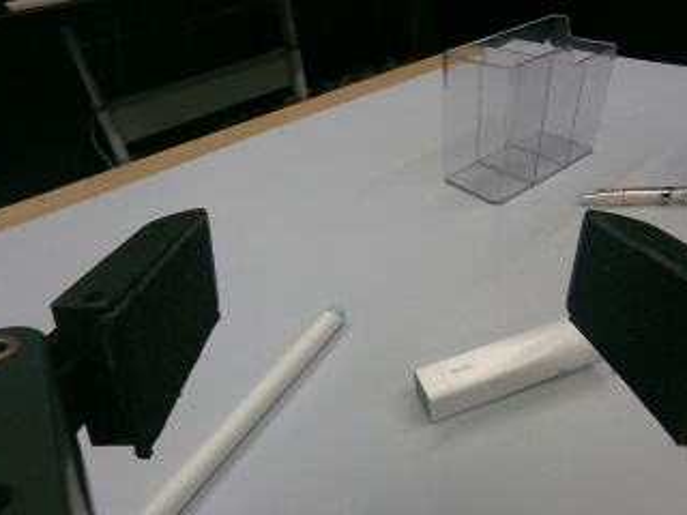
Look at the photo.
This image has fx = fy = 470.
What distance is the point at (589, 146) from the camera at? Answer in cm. 38.4 centimetres
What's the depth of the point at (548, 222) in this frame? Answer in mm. 324 millimetres
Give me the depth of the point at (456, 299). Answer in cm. 27.7 centimetres
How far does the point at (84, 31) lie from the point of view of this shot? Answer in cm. 164.2 centimetres
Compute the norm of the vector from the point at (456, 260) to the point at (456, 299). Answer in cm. 3.7 centimetres
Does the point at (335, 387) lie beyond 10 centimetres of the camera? Yes
